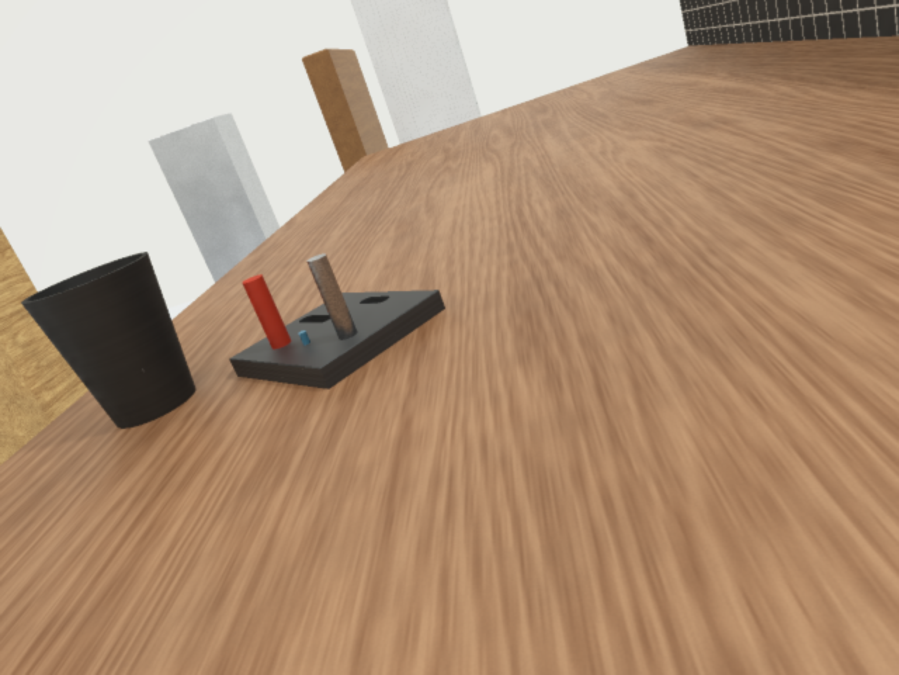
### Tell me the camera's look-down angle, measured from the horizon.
20 degrees.

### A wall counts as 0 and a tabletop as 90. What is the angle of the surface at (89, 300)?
7 degrees.

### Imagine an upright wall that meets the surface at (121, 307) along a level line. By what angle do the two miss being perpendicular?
83 degrees.

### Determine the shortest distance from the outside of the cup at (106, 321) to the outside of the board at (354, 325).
2.4 centimetres.

